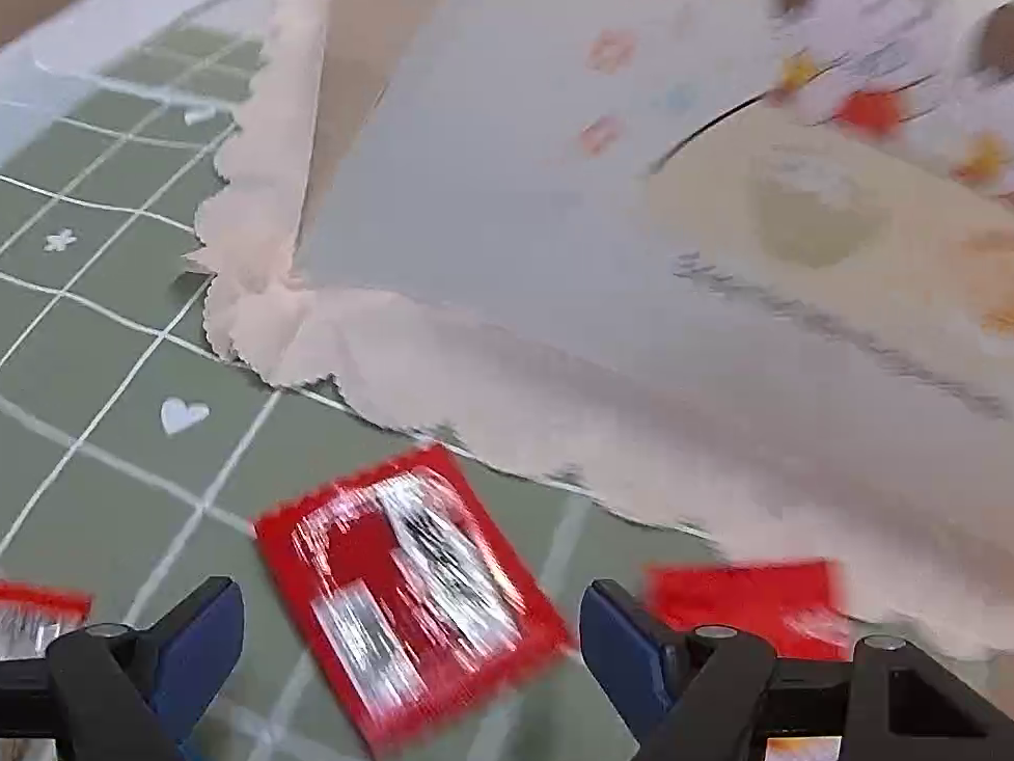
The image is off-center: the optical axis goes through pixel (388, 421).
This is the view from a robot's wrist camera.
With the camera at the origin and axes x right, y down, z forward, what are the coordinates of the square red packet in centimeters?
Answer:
(0.2, 4.7, 18.0)
